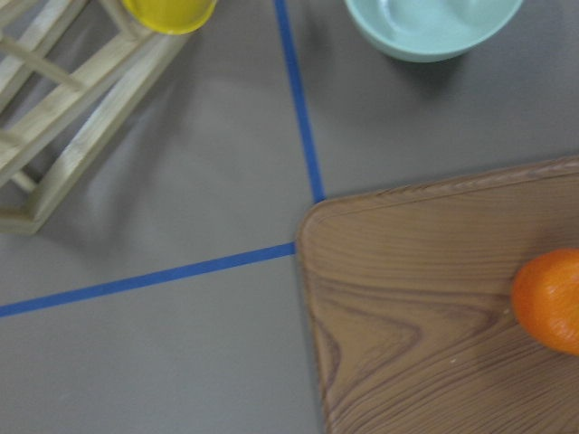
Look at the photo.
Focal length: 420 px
[request] depth from camera for the spot at pixel (334, 372)
Answer in cm.
[reply] Looking through the camera, the spot at pixel (334, 372) is about 33.3 centimetres away.
[request] How much distance separates the camera from the spot at pixel (187, 70)? Answer in cm.
[reply] In this image, the depth of the spot at pixel (187, 70) is roughly 37.4 centimetres.
[request] Compute the depth of the spot at pixel (138, 329) in camera coordinates. Answer in cm.
[reply] The spot at pixel (138, 329) sits 36.1 centimetres from the camera.
[request] How much distance lies between the spot at pixel (180, 145) and the spot at pixel (504, 121), point to point? Answer in cm.
[reply] The Euclidean distance from the spot at pixel (180, 145) to the spot at pixel (504, 121) measures 27.4 centimetres.
[request] How far does the spot at pixel (180, 145) lie from the point of view of this shot? Answer in cm.
[reply] The image puts the spot at pixel (180, 145) at a depth of 37.0 centimetres.
[request] Please compute the straight-line distance between the spot at pixel (378, 122) and the spot at pixel (187, 70). Answer in cm.
[reply] A straight line from the spot at pixel (378, 122) to the spot at pixel (187, 70) would be 17.4 centimetres long.
[request] Please estimate how far the spot at pixel (138, 329) lies from the spot at pixel (456, 64). Answer in cm.
[reply] The spot at pixel (456, 64) lies at a distance from the spot at pixel (138, 329) of about 35.1 centimetres.
